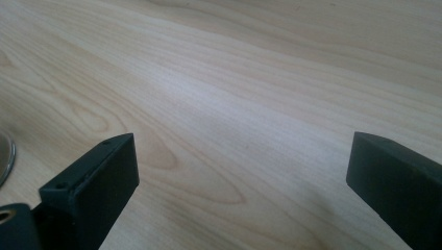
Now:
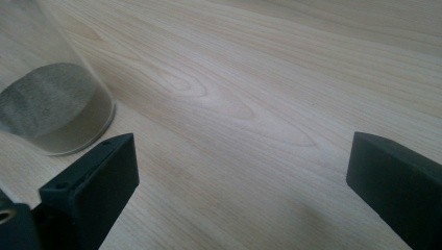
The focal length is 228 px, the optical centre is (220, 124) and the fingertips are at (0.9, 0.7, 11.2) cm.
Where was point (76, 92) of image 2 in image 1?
out of view
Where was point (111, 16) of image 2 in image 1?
[27, 34]
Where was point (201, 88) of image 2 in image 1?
[121, 127]
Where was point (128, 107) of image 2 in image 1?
[32, 157]
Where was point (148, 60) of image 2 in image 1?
[64, 93]
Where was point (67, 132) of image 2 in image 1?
out of view
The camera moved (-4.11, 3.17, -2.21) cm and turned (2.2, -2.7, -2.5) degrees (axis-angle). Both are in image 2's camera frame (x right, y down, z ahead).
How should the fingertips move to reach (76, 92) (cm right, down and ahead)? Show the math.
In image 1: out of view, so can't triangulate
Depth by eye ~ 12.3 cm
Right of the camera ~ -7.9 cm
Down from the camera ~ -1.8 cm
From the fingertips = (right, down, depth) - fingertips = (-7.9, -1.8, 12.3) - (0.9, 0.7, 11.2) = (-8.8, -2.5, 1.1) cm
Would the fingertips close on that exact spot? no
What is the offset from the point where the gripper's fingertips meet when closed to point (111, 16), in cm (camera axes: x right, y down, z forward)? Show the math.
In image 1: (27, 34)
Lens distortion: small
Without the rotation = (27, 34) rotated by (-2.2, 2.7, 2.5) degrees = (51, 39)
Shift in x = 51 - 111 = -60 px
Pixels from centre = 51 - 220 = -169 px
Depth = (focal length * move right - pixels from centre * move ahead) / shift = (228 * (-4.11) - (-169) * (-2.21)) / (-60) = (-937.08 - 373.49) / (-60) = -1310.57 / (-60) = 21.8 cm
Right of the camera ~ -10.6 cm
Down from the camera ~ -10.5 cm
From the fingertips = (right, down, depth) - fingertips = (-10.6, -10.5, 21.8) - (0.9, 0.7, 11.2) = (-11.5, -11.2, 10.6) cm
Would the fingertips close on that exact spot? no
